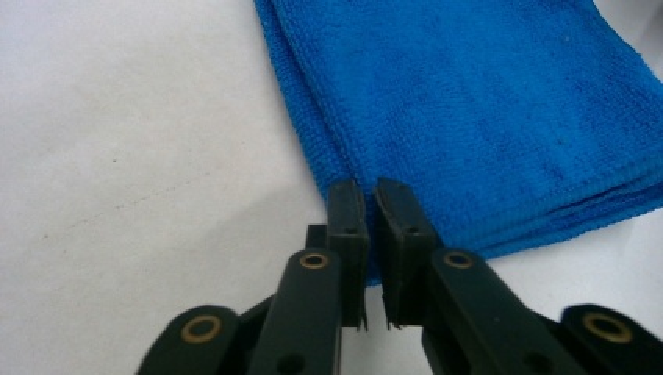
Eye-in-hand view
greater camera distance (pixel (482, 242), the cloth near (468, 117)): The cloth near (468, 117).
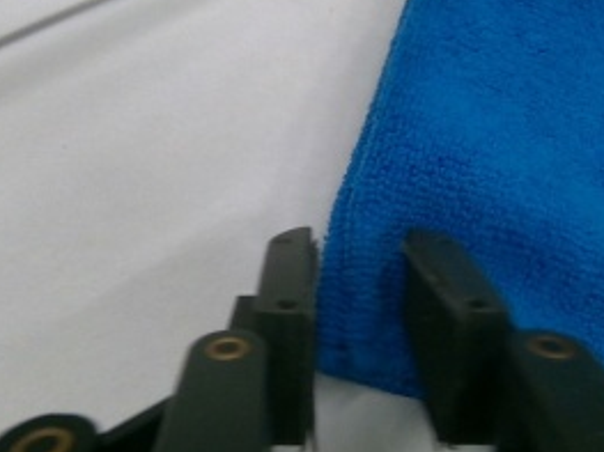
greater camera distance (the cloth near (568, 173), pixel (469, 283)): The cloth near (568, 173).
